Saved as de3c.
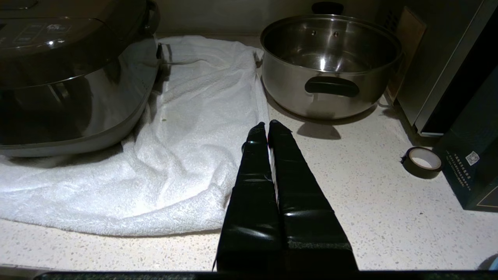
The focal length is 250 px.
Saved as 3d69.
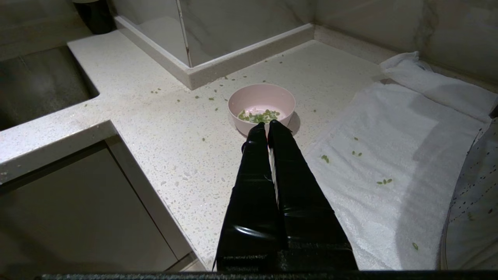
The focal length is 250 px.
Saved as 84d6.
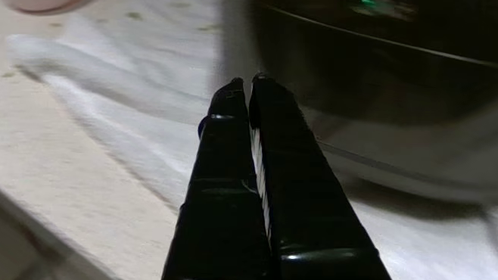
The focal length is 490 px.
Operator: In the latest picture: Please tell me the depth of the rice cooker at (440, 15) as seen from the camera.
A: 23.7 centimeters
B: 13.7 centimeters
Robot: A
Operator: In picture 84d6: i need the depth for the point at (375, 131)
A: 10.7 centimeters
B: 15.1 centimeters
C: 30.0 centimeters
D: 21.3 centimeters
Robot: C
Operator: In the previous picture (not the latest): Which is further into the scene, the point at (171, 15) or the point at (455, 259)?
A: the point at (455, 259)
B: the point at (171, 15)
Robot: B
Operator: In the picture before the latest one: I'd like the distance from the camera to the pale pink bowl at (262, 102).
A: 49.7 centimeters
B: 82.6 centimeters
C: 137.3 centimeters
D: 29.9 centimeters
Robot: A
